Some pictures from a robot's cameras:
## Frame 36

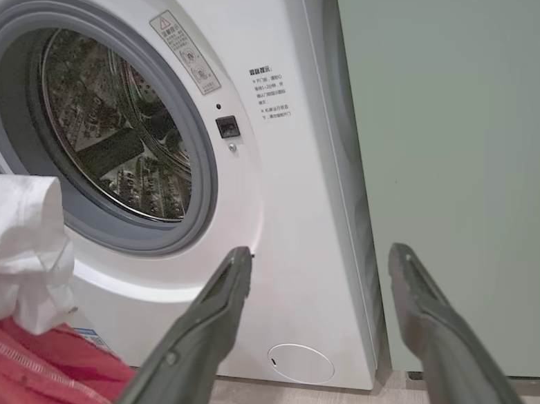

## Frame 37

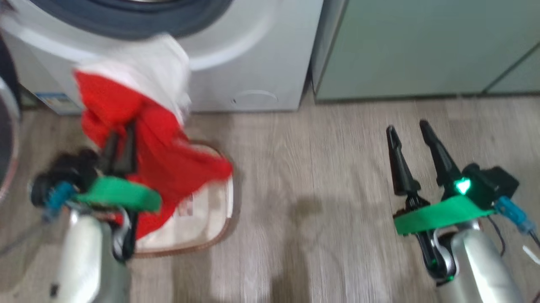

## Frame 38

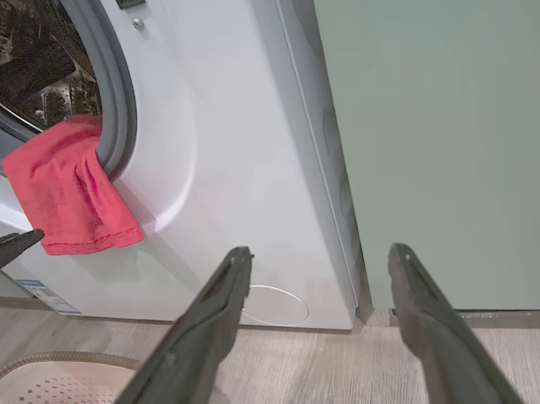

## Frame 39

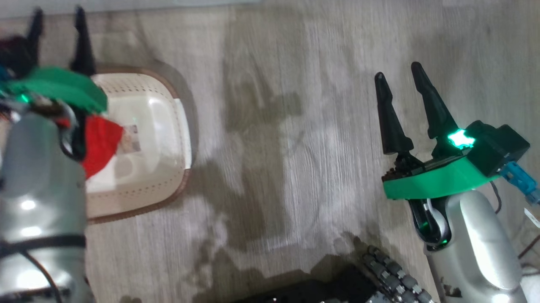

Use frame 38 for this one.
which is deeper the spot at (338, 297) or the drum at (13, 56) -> drum at (13, 56)
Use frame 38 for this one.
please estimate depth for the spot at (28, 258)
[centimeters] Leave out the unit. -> 57.2
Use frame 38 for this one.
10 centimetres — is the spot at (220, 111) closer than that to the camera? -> no
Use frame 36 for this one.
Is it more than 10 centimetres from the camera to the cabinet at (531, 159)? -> yes
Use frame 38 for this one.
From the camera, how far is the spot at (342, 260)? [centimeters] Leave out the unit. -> 40.1
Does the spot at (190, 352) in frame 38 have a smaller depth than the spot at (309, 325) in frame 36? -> yes
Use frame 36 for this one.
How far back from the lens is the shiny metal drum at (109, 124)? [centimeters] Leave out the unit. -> 73.1
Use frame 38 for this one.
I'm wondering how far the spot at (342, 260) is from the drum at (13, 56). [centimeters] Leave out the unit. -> 60.3
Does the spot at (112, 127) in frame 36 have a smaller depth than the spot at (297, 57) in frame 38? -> no
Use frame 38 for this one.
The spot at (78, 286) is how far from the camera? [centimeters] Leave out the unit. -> 60.2
